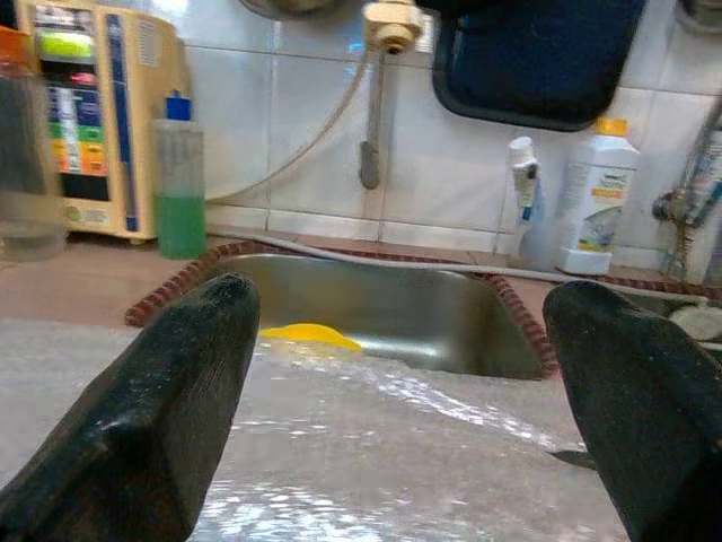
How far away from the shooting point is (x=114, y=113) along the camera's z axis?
0.539 meters

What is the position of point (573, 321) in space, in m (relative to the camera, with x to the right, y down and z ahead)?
(0.043, 0.011, 0.090)

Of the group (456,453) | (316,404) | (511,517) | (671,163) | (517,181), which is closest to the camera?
(511,517)

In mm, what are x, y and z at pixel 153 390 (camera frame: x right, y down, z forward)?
(-28, 17, 60)

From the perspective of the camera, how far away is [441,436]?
11.04 inches

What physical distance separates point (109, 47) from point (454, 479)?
1.873ft

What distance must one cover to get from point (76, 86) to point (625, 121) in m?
0.737

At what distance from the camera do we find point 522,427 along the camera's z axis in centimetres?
30.8

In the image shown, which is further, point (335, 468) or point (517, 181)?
point (517, 181)

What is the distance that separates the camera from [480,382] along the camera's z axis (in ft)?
1.155

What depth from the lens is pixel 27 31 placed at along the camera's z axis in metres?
0.517

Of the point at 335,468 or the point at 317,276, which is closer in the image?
the point at 335,468

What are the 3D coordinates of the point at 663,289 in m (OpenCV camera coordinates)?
(0.462, 0.037, 0.682)

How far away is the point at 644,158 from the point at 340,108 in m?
0.494

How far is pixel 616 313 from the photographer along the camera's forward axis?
0.080 m

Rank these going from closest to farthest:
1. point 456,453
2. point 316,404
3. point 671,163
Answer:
point 456,453
point 316,404
point 671,163

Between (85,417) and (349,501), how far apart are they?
0.204 metres

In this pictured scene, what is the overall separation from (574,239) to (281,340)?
509 mm

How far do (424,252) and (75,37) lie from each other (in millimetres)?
545

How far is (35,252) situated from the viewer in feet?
1.748

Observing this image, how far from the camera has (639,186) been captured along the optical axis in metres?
0.731

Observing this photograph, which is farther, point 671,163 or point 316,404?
point 671,163

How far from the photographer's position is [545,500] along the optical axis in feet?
0.814
